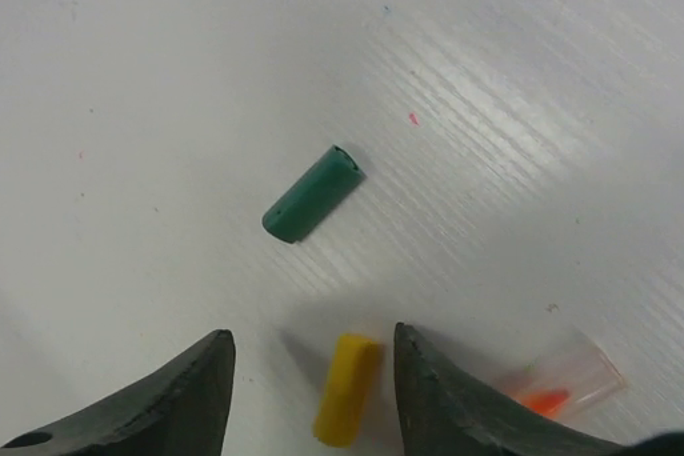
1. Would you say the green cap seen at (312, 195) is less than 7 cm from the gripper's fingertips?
yes
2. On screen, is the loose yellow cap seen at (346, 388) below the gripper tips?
Yes.
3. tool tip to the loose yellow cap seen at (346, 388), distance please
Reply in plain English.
The separation between the fingertips and the loose yellow cap seen at (346, 388) measures 1.8 cm.
